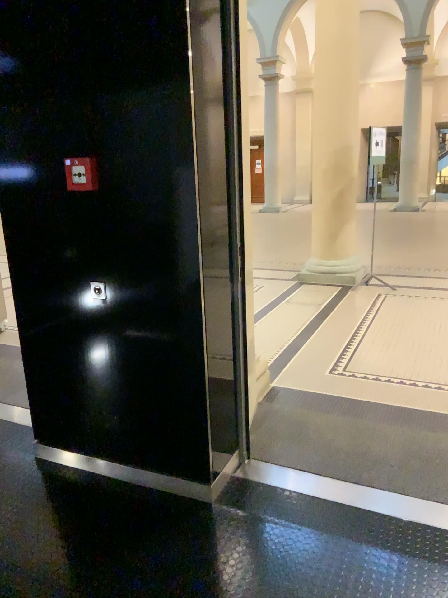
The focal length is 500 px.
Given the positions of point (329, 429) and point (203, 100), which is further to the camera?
point (329, 429)

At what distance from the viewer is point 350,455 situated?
256cm

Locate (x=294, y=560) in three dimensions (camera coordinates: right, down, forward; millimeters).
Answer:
(273, 1029, 1903)

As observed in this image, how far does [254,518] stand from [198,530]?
0.24 metres

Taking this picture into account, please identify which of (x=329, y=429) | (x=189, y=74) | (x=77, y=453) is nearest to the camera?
(x=189, y=74)

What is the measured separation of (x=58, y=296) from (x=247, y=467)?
4.08 feet

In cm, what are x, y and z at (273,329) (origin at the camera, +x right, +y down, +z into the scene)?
(46, 34, 459)

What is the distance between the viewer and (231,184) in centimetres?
218

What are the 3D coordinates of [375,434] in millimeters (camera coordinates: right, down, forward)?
(845, 786, 2744)

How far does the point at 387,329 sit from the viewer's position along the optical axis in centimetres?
441

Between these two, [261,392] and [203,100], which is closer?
[203,100]

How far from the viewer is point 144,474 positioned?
7.80 feet

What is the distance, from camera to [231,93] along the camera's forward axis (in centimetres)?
209

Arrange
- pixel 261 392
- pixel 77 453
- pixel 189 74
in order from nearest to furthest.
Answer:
pixel 189 74, pixel 77 453, pixel 261 392

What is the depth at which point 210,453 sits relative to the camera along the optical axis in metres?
2.32

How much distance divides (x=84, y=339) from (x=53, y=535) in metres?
0.84

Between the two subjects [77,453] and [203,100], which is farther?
[77,453]

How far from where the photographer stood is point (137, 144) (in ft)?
6.42

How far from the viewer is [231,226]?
2.23 meters

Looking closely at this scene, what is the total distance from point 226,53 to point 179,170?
0.56 metres

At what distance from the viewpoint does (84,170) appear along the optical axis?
206cm

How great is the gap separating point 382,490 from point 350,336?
2.13 metres

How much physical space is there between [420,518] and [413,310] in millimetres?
3065
